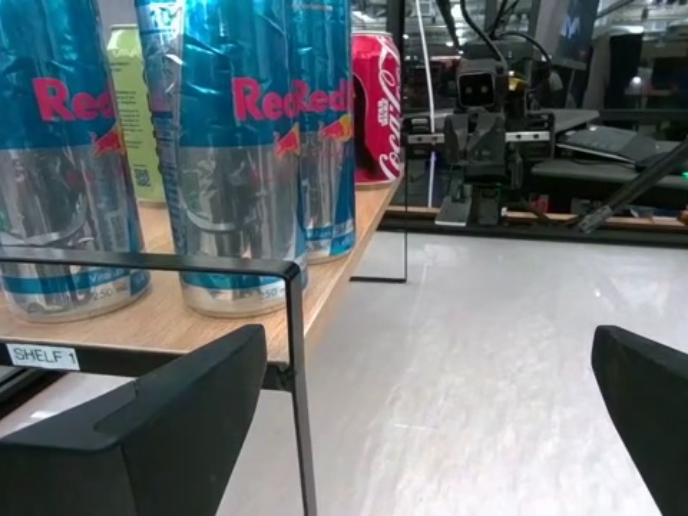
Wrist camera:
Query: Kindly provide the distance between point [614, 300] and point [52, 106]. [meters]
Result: ~0.534 meters.
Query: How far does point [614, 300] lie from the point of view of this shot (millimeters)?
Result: ~499 millimeters.
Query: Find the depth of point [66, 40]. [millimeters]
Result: ~159 millimeters.
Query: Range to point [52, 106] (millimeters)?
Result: ~160 millimeters.
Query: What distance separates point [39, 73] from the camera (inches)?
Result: ~6.2 inches.
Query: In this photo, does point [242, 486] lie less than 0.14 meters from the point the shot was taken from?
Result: No.
